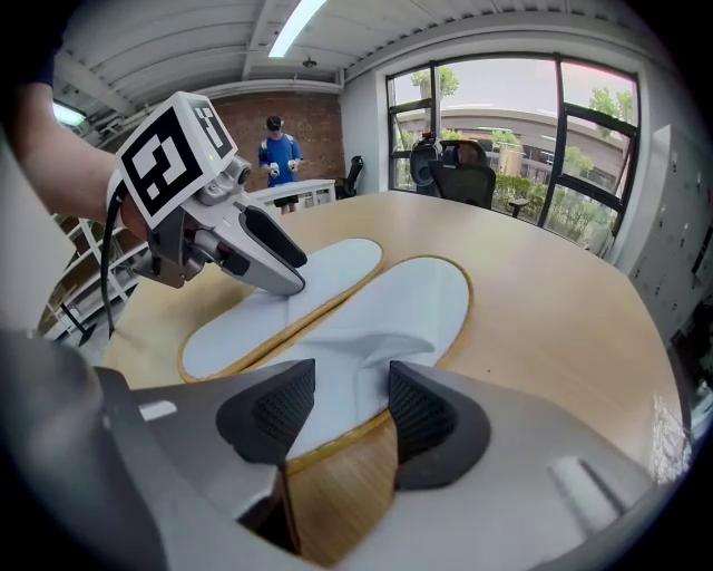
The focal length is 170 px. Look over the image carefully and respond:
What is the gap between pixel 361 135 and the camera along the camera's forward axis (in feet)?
8.510

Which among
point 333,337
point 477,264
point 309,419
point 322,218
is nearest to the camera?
point 309,419

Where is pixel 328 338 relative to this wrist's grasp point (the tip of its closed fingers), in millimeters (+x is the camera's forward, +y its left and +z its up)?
(9, 12, 11)

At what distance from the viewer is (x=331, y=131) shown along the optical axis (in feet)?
9.089

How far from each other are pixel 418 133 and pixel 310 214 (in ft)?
9.599

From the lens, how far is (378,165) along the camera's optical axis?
2666 mm

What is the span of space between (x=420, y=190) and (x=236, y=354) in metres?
2.168

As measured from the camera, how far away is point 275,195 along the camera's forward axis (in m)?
1.267

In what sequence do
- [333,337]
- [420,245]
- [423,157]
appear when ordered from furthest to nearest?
[423,157], [420,245], [333,337]

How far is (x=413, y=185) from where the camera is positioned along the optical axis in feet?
8.823

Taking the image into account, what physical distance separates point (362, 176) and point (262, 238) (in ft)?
11.630

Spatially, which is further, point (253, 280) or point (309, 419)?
point (253, 280)

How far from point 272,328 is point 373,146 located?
3.427m

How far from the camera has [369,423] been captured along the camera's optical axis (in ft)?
0.263

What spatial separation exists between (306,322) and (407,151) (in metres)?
3.312

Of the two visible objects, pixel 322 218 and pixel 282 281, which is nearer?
pixel 282 281

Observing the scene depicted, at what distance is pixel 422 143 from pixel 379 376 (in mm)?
2213

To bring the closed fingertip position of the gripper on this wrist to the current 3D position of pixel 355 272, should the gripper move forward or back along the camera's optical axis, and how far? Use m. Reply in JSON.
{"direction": "forward", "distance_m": 0.087}

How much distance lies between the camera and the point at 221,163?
0.301ft

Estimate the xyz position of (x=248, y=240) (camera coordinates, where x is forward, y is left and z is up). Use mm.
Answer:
(123, 87, 32)

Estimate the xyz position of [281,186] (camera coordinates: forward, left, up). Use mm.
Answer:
(1467, 722, 918)

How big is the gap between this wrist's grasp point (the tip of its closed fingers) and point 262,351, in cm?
7.0

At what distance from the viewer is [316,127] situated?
8.473 feet

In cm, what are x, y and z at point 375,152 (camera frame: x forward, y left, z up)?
(256.3, -39.1, 226.5)

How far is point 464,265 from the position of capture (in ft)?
0.674

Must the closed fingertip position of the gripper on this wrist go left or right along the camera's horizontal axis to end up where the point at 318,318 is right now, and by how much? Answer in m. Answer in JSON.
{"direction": "left", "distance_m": 0.026}

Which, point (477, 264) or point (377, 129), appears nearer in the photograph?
point (477, 264)
